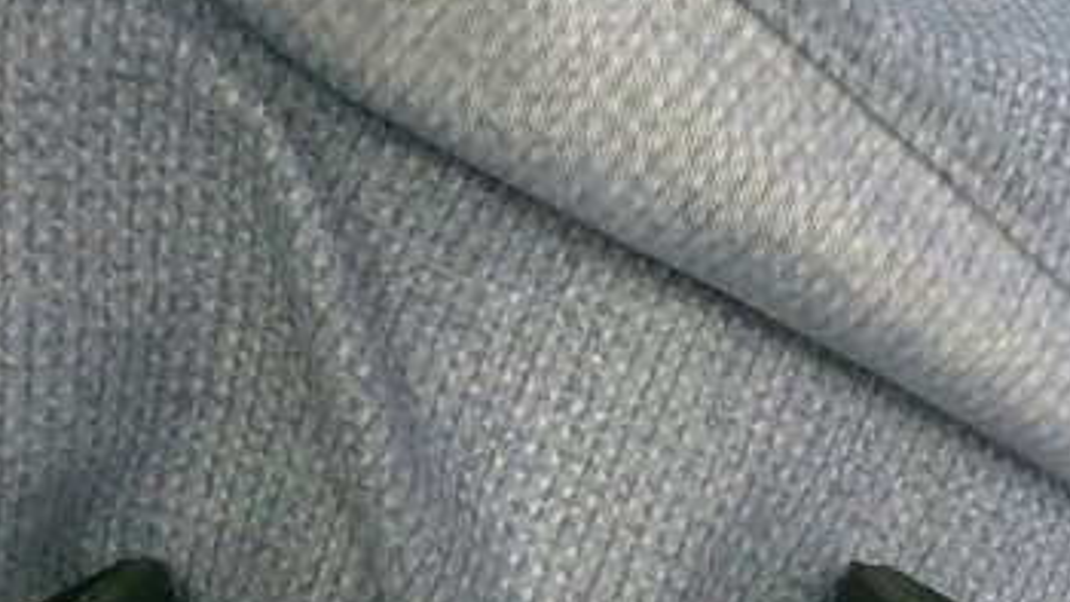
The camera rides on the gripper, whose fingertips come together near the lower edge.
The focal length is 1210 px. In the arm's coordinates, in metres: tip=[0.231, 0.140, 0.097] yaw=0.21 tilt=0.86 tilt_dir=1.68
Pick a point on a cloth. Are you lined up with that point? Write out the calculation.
Cloth: pixel (557, 172)
Going straight down, the gripper lands at: (508, 590)
Offset right in the image ≈ 0.004 m
Offset up in the image ≈ 0.048 m
Image right, in the arm's axes = (cos(yaw), sin(yaw)) = (cos(0.21), sin(0.21)) = (0.978, 0.208)
Image up, in the arm's axes = (-sin(yaw), cos(yaw)) = (-0.208, 0.978)
Move = offset right × image right + offset up × image up = 0.004 × (0.978, 0.208) + 0.048 × (-0.208, 0.978) = (-0.006, 0.048) m
Target = tip + move = (0.231, 0.140) + (-0.006, 0.048) = (0.225, 0.188) m
Length of the move = √((-0.006)² + 0.048²) = 0.048 m
Lined up (within 0.02 m)? 0.048 ≥ 0.02, so no
